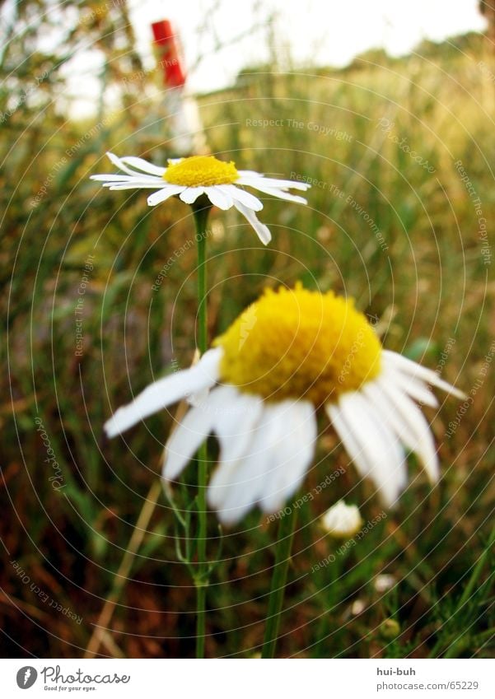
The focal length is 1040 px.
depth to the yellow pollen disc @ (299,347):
4 in
